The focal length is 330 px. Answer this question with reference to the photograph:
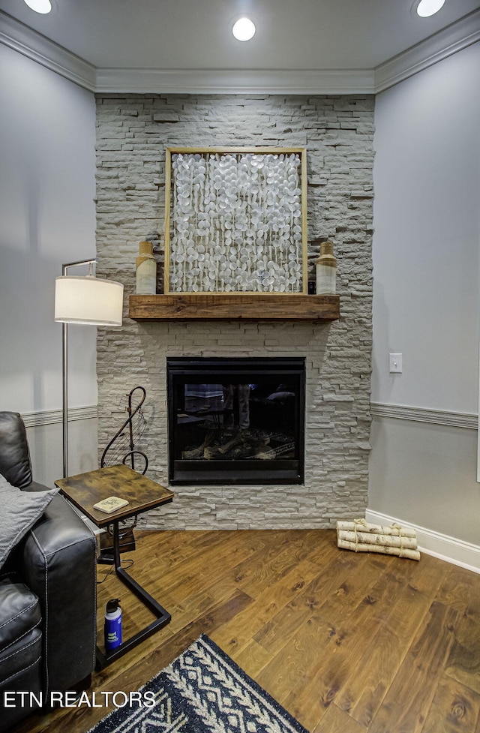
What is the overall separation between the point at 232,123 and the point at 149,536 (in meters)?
2.87

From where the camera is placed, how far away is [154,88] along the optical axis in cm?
226

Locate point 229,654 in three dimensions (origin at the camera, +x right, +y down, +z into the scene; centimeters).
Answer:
(-4, 118, 136)

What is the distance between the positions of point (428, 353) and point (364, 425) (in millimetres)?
629

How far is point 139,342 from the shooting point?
7.54ft

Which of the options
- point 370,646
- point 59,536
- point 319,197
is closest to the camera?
point 59,536

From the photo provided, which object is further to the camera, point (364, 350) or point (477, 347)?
point (364, 350)

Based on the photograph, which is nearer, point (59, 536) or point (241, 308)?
point (59, 536)

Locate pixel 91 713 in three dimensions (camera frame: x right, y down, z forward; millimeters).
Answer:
(-519, 1208, 1160)

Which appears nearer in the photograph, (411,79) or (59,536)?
(59,536)

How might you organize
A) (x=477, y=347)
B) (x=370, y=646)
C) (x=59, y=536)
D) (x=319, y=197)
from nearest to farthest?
(x=59, y=536) → (x=370, y=646) → (x=477, y=347) → (x=319, y=197)

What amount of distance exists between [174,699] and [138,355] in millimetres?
1747

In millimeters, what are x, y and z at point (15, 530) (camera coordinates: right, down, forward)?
(-782, 569, 1158)

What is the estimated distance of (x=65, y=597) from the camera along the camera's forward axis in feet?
3.70

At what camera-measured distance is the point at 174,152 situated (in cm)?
223

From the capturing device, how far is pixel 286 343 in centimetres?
230

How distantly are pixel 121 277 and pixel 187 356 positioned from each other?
2.32ft

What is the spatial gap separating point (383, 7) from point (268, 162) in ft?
3.07

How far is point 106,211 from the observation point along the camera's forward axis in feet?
7.54

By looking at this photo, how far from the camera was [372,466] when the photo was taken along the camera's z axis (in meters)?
2.34

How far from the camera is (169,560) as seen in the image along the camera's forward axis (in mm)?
1990

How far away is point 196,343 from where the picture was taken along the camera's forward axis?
2289 mm

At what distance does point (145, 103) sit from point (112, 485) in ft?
8.08
